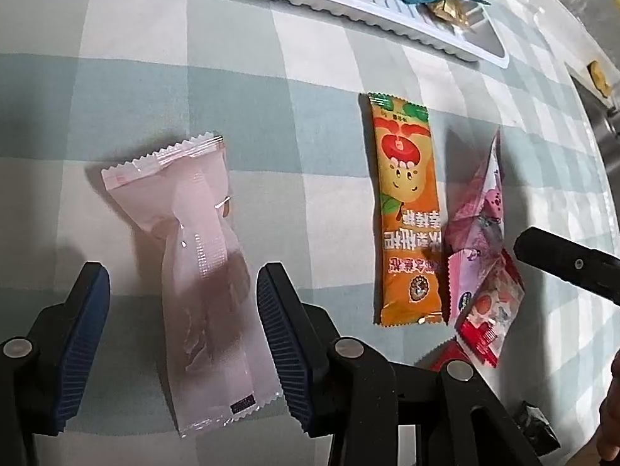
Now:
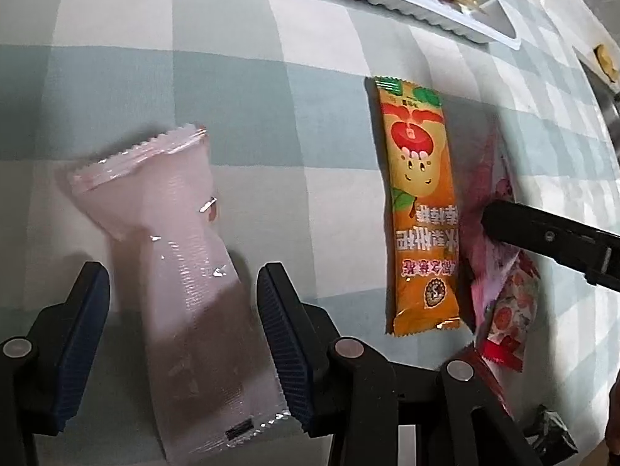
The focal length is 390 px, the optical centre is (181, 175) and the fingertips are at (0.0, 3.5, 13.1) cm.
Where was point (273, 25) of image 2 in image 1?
[277, 44]
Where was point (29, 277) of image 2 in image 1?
[59, 263]
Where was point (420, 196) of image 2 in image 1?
[406, 201]
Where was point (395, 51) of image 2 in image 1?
[388, 69]
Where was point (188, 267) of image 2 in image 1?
[205, 255]
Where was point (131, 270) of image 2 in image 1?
[154, 258]
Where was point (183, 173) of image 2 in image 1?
[204, 174]
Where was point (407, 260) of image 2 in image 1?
[394, 258]
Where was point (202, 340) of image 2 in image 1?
[214, 322]
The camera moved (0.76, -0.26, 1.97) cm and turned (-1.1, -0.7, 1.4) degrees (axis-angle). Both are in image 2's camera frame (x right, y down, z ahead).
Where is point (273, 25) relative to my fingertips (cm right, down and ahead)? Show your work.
In image 1: (277, 44)
Lens distortion: too large to triangulate
Depth by eye ≈ 18.5 cm
Right of the camera ≈ 4.7 cm
Down from the camera ≈ -7.7 cm
From the fingertips = (right, down, depth) - fingertips = (4.7, -7.7, 18.5) - (0.0, 3.5, 13.1) = (4.7, -11.2, 5.4) cm
Between the fingers? no
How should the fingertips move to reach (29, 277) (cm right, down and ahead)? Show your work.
In image 1: (59, 263)
Lens distortion: too large to triangulate
Depth by eye ≈ 12.2 cm
Right of the camera ≈ -5.2 cm
Down from the camera ≈ 3.4 cm
From the fingertips = (right, down, depth) - fingertips = (-5.2, 3.4, 12.2) - (0.0, 3.5, 13.1) = (-5.2, -0.1, -0.9) cm
Between the fingers? no
